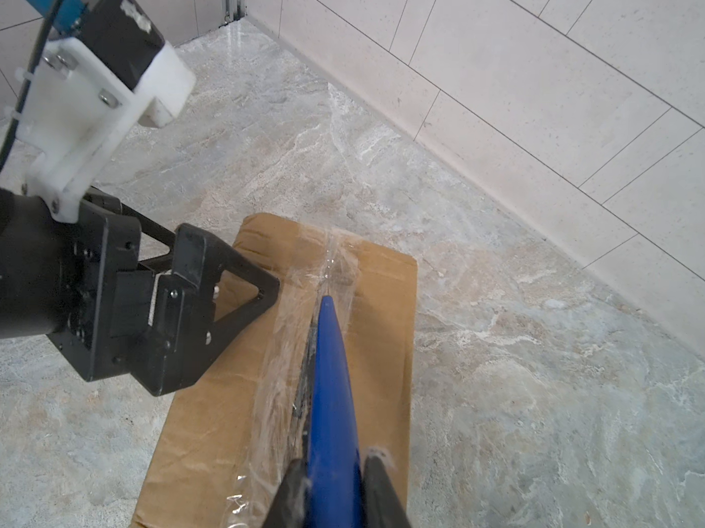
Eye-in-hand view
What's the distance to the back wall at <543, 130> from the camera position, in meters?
0.496 meters.

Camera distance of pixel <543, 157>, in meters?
Its depth is about 0.513 meters.

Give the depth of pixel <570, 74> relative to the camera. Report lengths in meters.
Roughly 0.446 meters from the viewpoint.

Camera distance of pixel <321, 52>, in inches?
That's 24.0 inches.

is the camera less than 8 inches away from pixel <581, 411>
no

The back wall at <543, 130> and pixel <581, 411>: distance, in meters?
Estimated: 0.343 meters.

